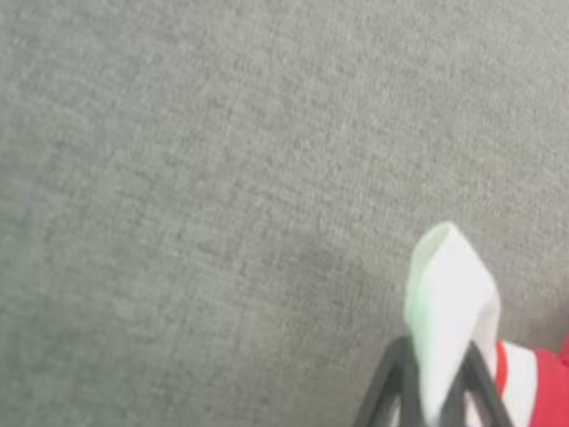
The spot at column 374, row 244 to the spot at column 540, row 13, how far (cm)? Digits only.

14.3

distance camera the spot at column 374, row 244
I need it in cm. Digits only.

14.4

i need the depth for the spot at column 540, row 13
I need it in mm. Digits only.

229

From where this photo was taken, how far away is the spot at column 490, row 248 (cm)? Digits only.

15.8

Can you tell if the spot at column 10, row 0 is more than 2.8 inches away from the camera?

Yes.

